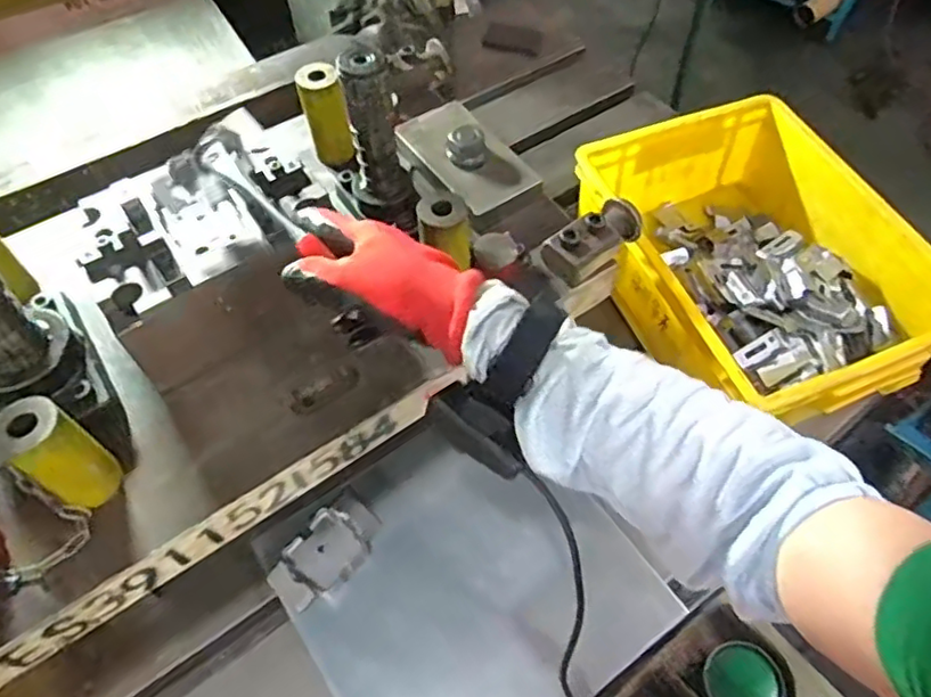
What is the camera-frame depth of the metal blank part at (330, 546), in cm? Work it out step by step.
Edge pixels: (367, 507), (281, 600)
Real size across the line of sight ≈ 10.7 cm
Apparent size = √((367 - 281)² + (600 - 507)²) = 127 px
Focal length ≈ 690 px
Depth = focal length × real size / apparent size = 690 × 10.7 / 127 = 58.1 cm
